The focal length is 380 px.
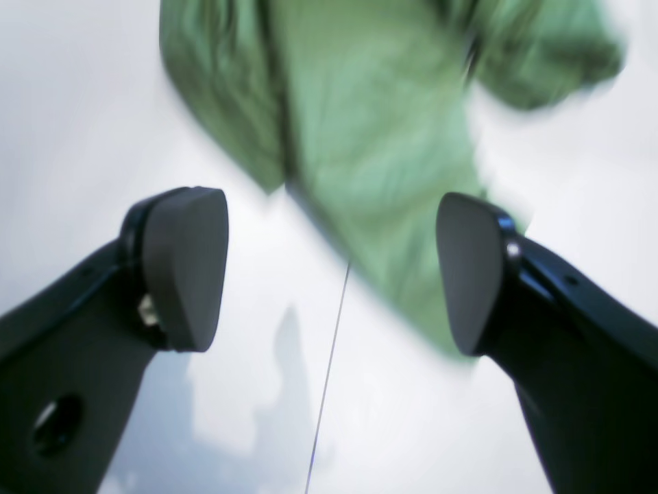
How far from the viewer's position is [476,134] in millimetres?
338

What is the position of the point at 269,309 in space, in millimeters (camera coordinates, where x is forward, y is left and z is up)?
(271, 43, -45)

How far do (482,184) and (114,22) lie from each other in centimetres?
31.2

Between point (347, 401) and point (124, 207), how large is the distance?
0.21 meters

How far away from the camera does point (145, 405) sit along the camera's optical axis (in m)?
0.24

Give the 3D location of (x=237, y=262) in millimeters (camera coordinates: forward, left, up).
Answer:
(266, 65, -11)

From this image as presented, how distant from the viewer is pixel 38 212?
0.23 meters

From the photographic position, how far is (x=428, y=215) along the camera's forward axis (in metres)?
0.31

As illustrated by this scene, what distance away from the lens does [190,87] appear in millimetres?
265

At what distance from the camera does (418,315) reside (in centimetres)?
29.9

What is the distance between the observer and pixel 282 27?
0.28 meters

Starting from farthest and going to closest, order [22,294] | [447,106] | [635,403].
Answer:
[447,106]
[22,294]
[635,403]

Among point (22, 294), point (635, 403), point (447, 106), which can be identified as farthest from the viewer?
point (447, 106)

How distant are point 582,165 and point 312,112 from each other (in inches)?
10.96

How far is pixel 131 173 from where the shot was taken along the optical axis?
25.3 cm

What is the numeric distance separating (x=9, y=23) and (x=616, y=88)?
0.54 m

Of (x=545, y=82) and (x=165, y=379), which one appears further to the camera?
(x=545, y=82)

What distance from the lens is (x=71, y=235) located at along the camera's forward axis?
239 millimetres

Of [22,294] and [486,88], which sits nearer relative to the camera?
[22,294]

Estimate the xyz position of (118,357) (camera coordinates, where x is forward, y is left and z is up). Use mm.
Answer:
(73, 41, -22)

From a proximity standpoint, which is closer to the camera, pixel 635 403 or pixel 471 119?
pixel 635 403

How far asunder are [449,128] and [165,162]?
233 millimetres

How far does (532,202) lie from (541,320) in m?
0.32
